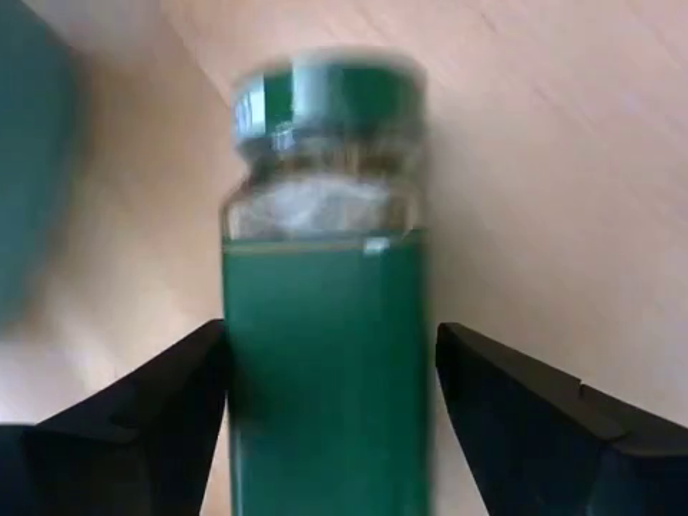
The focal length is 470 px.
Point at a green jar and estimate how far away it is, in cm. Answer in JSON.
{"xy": [327, 387], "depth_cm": 8.9}
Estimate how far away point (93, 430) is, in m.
0.058
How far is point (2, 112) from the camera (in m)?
0.127
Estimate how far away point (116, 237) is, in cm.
15.8
